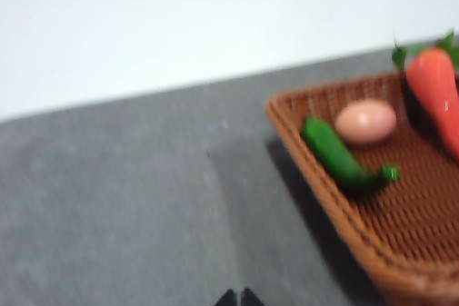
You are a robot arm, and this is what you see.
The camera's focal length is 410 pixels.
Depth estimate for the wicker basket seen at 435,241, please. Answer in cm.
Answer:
29.9 centimeters
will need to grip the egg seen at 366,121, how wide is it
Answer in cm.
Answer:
5.9 centimeters
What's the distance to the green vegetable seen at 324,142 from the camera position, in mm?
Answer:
378 millimeters
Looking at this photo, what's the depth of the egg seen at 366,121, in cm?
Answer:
40.7 centimeters
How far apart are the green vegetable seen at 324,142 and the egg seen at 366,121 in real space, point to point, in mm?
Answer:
61 millimeters
